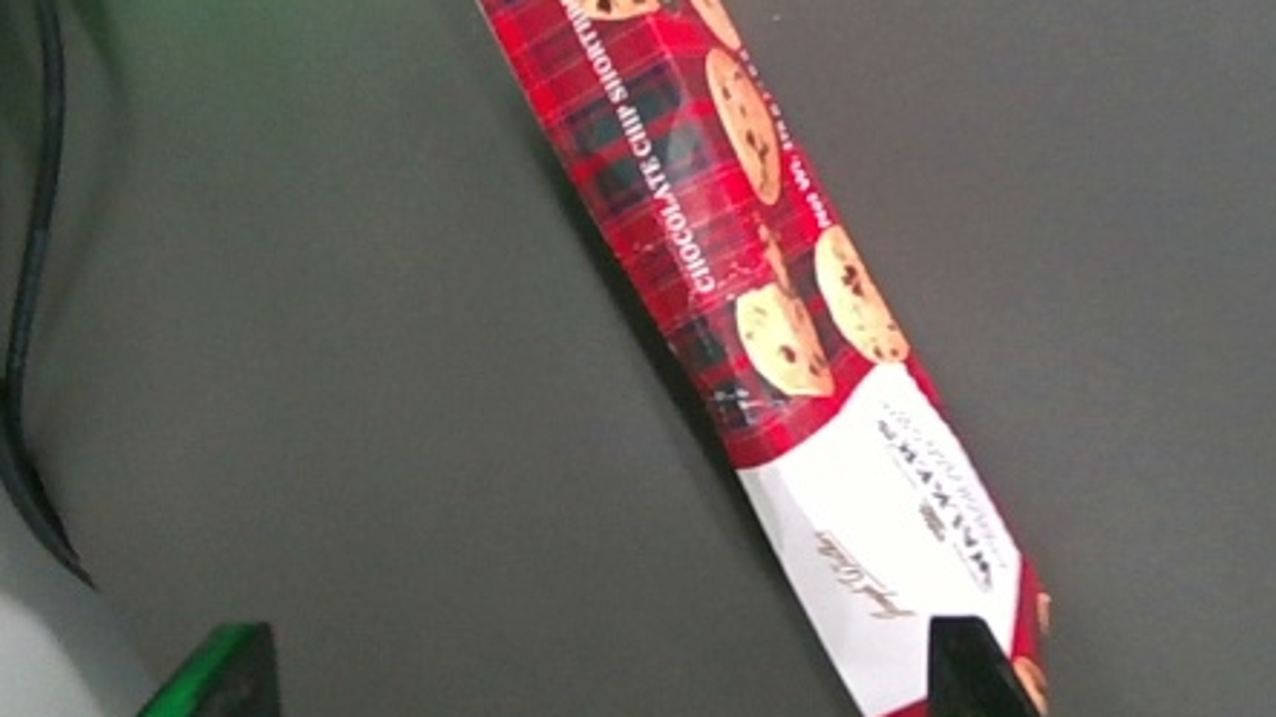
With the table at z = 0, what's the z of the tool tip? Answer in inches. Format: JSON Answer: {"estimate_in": 8.2}
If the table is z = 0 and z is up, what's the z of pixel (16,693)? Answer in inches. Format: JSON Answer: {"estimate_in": 1.5}
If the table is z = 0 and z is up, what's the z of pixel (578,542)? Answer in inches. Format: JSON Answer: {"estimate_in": 0.0}
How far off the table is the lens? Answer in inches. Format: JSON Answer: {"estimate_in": 13.9}
